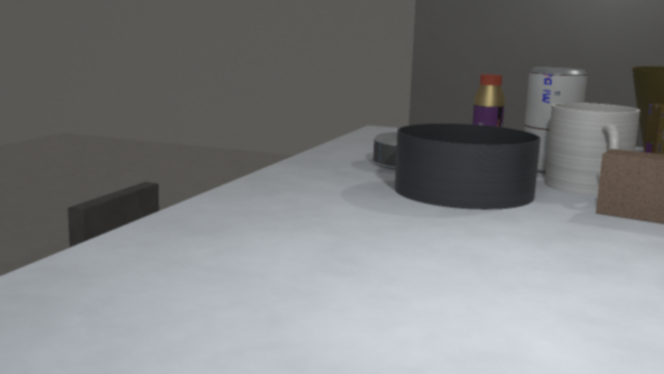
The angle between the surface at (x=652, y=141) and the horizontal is 89 deg.
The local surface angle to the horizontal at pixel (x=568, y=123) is 90 deg.
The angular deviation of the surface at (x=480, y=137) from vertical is 0 deg.
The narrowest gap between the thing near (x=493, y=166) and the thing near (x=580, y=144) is 3.5 centimetres.
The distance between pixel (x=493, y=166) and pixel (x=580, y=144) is 13.4 centimetres.
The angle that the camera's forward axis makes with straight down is 77 deg.
